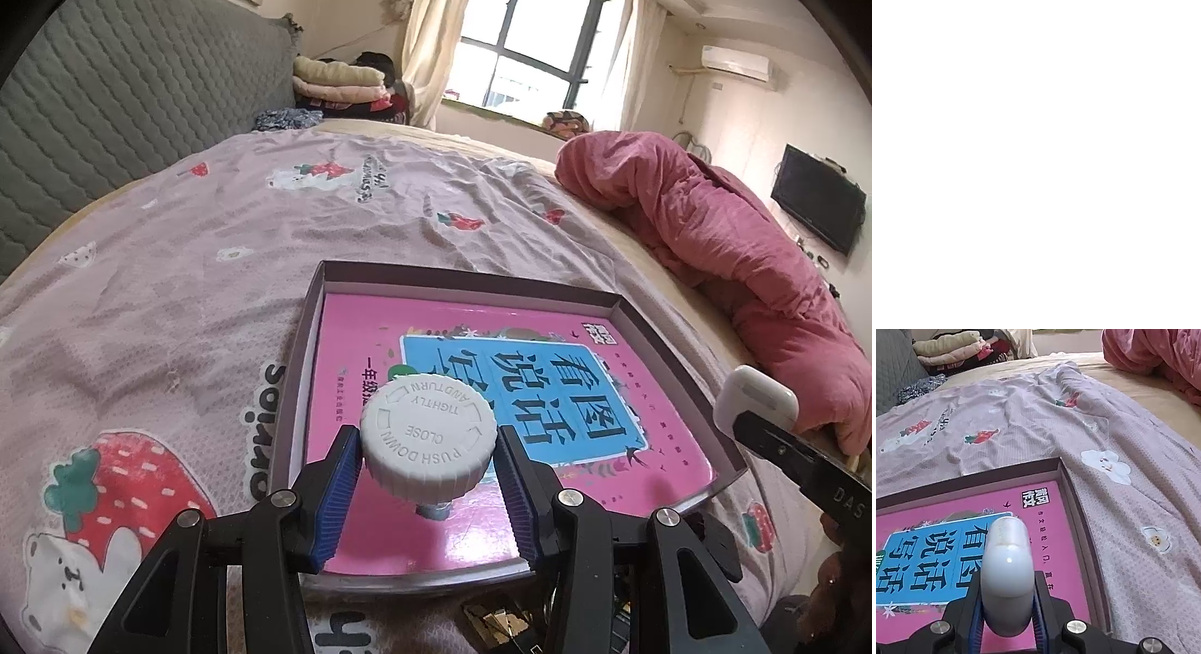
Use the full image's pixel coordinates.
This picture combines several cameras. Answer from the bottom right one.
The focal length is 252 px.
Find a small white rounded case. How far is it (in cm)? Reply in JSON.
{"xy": [1007, 576], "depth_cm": 8.9}
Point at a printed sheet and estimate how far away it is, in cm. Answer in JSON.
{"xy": [1195, 576], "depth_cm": 17.4}
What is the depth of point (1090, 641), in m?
0.067
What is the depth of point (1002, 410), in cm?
59.0
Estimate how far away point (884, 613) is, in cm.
21.2
